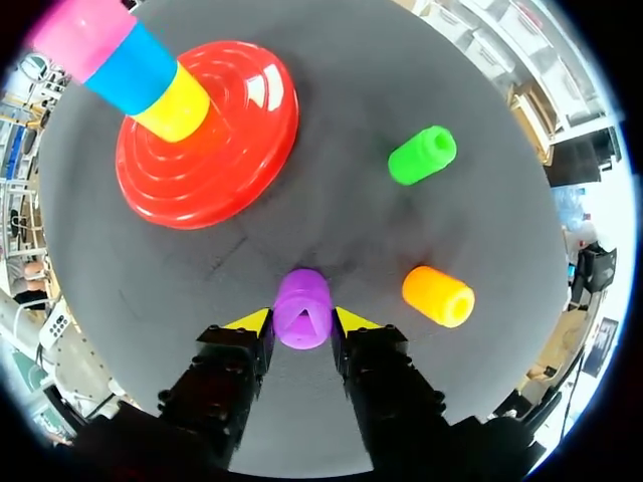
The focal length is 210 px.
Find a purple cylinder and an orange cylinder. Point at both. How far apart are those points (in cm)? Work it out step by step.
Purple cylinder: pixel (302, 318), depth ≈ 10.5 cm
Orange cylinder: pixel (440, 296), depth ≈ 10.6 cm
Offset in the image plane ≈ 8.2 cm
Depth offset = 10.6 - 10.5 = 0.1 cm
Total distance = √(offset in the image plane² + depth offset²) = √(8.2² + 0.1²) = 8.2 cm
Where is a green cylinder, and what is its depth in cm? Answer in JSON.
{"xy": [429, 151], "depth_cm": 9.6}
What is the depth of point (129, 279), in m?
0.150
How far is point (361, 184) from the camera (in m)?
0.149
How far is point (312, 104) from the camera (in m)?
0.145
